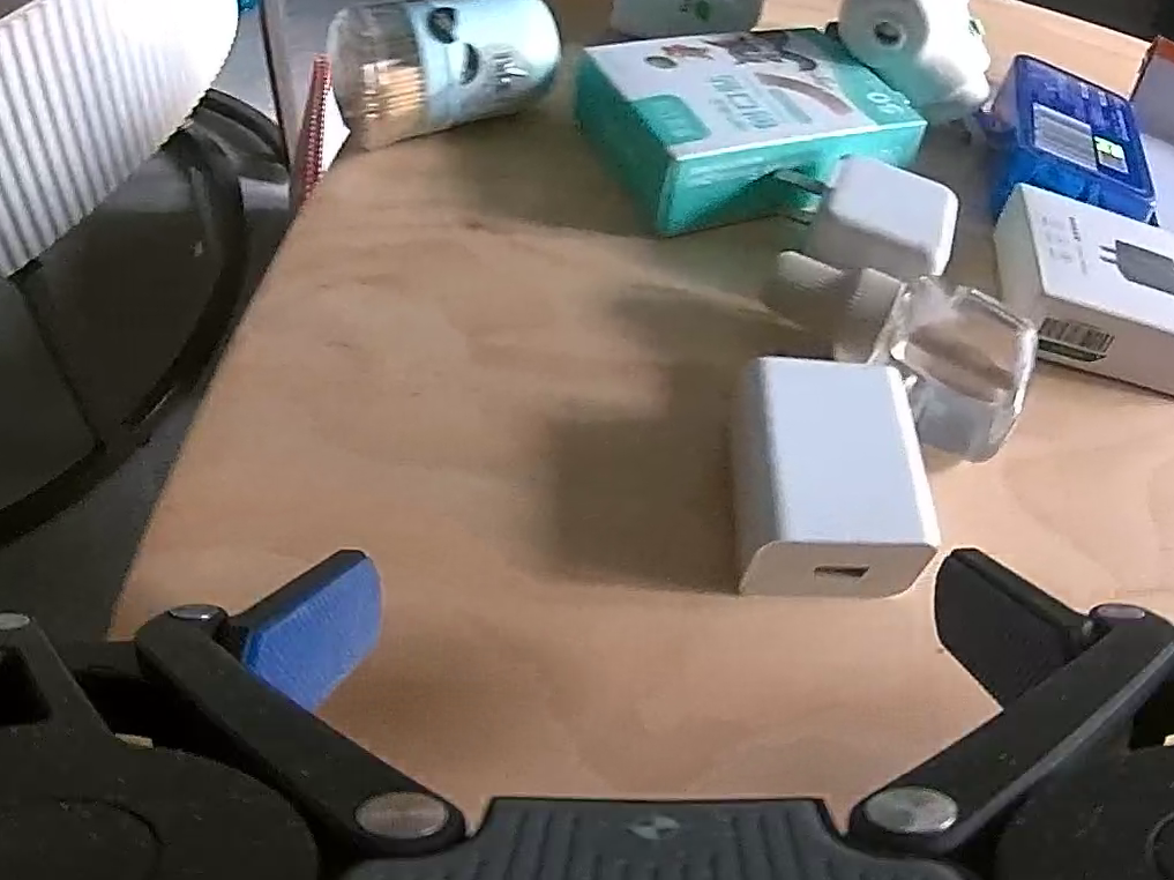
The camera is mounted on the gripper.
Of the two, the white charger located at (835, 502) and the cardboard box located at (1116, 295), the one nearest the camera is the white charger.
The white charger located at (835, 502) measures 1.6 inches across.
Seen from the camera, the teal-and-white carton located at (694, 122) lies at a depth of 9.7 inches.
